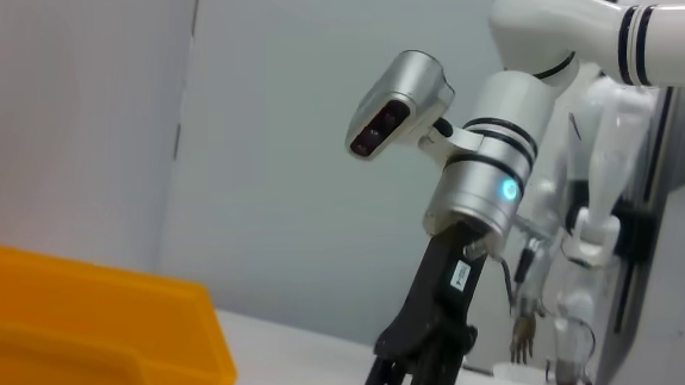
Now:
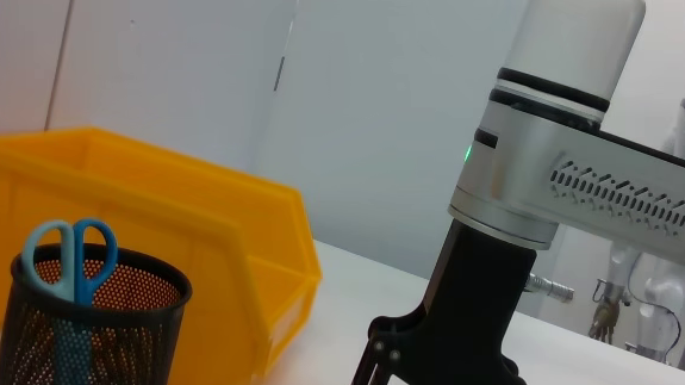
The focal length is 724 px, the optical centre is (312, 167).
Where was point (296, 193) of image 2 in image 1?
[201, 290]
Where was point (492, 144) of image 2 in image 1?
moved
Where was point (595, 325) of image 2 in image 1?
[515, 341]
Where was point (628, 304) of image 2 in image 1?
[543, 316]
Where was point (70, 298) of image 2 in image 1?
out of view
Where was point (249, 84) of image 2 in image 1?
[145, 159]
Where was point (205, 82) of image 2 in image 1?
[97, 168]
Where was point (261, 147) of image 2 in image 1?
[165, 220]
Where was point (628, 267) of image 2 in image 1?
[539, 280]
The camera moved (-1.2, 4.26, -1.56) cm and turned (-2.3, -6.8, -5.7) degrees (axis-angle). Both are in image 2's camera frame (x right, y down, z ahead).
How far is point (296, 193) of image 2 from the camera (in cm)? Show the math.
Same point in image 1: (201, 290)
Lens distortion: small
With the camera's turn undone = (201, 290) rotated by (2.3, 6.8, 5.7) degrees = (278, 252)
Parallax in y = 252 - 193 = 59 px
Pixels from centre = 252 - 167 = 85 px
Depth = (focal length · move down - pixels from centre · move ahead) / parallax = (724 · 4.26 - 85 · (-1.56)) / 59 = (3084.24 - (-132.6)) / 59 = 3216.84 / 59 = 54.5 cm
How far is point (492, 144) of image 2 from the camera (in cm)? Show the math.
Same point in image 1: it moved, so can't triangulate
Depth ≈ 35.0 cm
